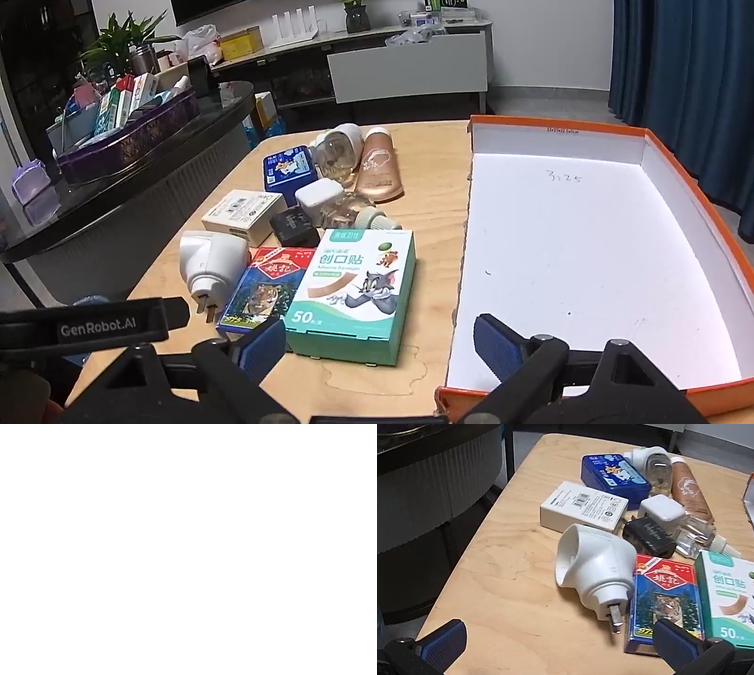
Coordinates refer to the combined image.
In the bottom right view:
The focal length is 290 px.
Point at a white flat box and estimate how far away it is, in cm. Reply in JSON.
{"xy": [583, 507], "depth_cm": 28.2}
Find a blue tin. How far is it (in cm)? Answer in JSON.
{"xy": [614, 475], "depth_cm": 32.1}
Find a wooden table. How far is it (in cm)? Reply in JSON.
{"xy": [499, 563], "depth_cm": 25.5}
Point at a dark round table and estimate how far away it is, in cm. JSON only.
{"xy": [379, 446], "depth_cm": 30.3}
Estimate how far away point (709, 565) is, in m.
0.225
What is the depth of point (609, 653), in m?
0.197
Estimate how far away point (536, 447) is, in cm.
44.2
